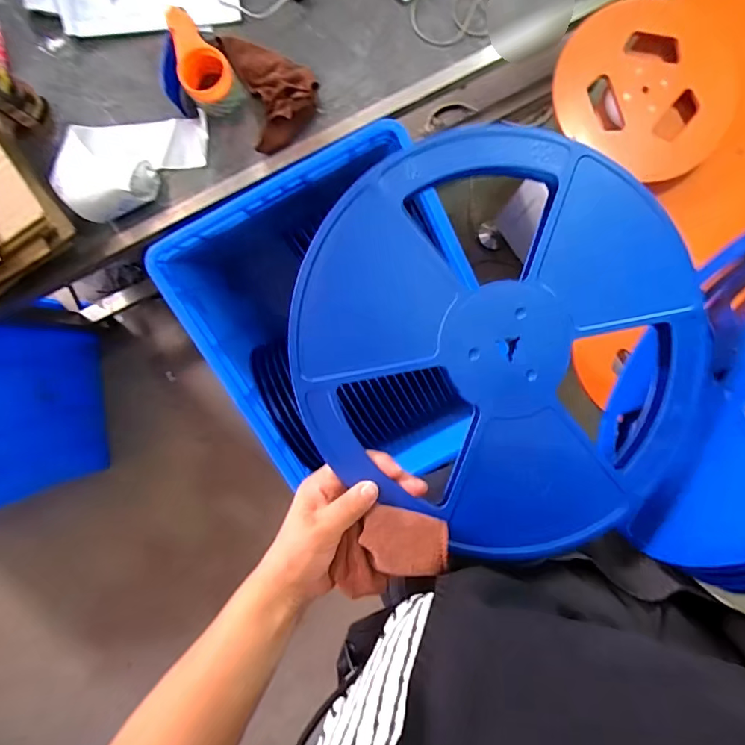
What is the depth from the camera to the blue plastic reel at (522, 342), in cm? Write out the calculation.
Edge pixels: (497, 126), (497, 558)
Real size across the view: about 33.1 cm
Size in pixels = 558 - 126 = 432 px
Focal length: about 450 px
Depth = focal length * real size / size in pixels = 450 * 33.1 / 432 = 34.5 cm
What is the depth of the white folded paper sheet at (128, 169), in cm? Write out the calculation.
Edge pixels: (49, 177), (206, 165)
Real size across the view: about 26.3 cm
Size in pixels = sqrt((206 - 49)^2 + (177 - 165)^2) = 157 px
Depth = focal length * real size / size in pixels = 450 * 26.3 / 157 = 75.4 cm
